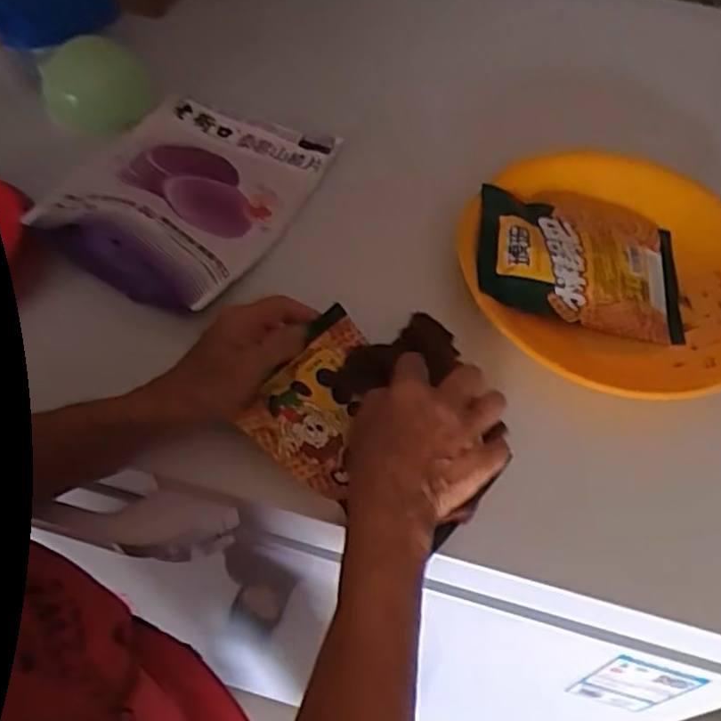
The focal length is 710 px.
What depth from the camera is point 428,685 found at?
0.983 meters

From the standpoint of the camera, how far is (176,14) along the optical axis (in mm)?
1049

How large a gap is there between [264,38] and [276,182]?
0.586 metres

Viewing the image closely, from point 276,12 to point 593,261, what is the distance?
2.413ft

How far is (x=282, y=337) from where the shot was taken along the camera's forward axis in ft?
1.625

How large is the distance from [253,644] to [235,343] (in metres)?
0.587

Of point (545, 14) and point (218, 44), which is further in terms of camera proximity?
point (218, 44)

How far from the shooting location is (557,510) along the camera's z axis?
52.9 cm

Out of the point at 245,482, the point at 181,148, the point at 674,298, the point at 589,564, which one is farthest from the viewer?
the point at 181,148

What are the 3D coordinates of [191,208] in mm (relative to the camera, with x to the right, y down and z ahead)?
(-140, -126, 587)

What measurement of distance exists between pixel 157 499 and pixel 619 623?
32.0 cm

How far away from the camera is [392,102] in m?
1.121

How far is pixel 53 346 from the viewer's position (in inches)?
22.27

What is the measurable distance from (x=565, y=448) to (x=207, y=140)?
0.421 metres

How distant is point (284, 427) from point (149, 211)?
0.209 m

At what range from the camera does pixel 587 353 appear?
0.538 meters

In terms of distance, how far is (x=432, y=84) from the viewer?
42.40 inches

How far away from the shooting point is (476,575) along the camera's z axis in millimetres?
464

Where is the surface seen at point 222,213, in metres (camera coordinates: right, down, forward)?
(-0.118, -0.126, 0.604)

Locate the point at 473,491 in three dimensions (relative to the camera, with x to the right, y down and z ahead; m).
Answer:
(0.071, 0.082, 0.441)

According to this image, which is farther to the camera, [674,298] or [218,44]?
[218,44]

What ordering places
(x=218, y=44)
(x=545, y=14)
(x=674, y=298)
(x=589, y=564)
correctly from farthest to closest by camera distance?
(x=218, y=44), (x=545, y=14), (x=674, y=298), (x=589, y=564)

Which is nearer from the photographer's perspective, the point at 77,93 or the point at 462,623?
the point at 77,93
